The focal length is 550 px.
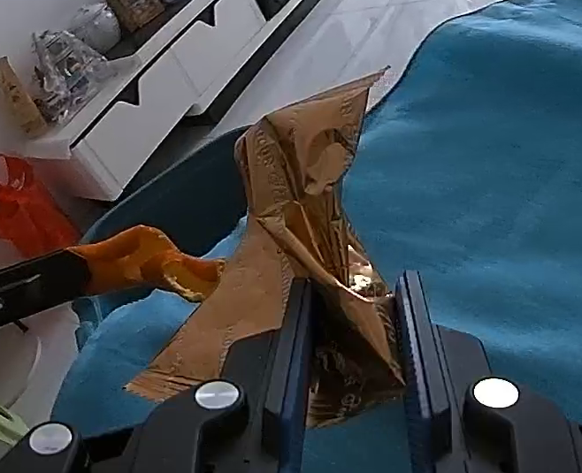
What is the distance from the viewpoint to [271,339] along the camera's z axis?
10.1 centimetres

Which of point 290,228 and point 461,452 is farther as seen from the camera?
point 290,228

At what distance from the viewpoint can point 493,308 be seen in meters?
0.159

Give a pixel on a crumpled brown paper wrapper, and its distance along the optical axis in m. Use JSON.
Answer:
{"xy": [298, 221], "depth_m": 0.131}

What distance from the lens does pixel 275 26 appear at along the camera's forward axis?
2.059 metres

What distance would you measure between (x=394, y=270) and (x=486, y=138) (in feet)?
0.230

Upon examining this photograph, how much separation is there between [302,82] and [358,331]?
1828 mm

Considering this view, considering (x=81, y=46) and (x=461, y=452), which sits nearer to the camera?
(x=461, y=452)

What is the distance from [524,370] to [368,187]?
0.106 meters

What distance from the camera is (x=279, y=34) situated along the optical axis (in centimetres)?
214.9

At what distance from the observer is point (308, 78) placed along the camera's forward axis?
1857 millimetres

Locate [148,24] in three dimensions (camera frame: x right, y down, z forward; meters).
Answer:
(-0.521, -0.731, 1.775)

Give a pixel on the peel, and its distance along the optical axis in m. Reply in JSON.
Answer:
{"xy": [152, 255], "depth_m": 0.200}

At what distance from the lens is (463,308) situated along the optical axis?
6.45 inches

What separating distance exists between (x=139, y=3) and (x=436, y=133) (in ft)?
6.022

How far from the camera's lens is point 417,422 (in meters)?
0.080

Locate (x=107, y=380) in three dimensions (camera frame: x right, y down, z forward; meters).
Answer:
(-0.079, 0.063, 0.218)

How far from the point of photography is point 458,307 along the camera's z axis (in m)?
0.165
